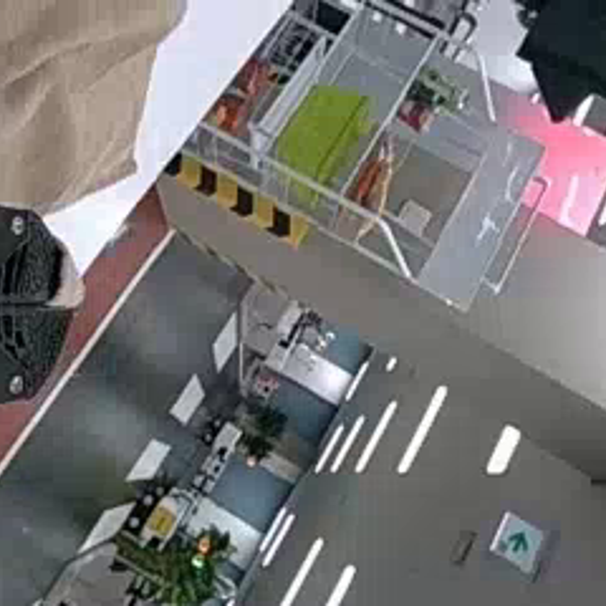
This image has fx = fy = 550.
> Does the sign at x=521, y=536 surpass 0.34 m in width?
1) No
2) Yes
1)
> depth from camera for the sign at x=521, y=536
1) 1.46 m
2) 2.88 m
2)
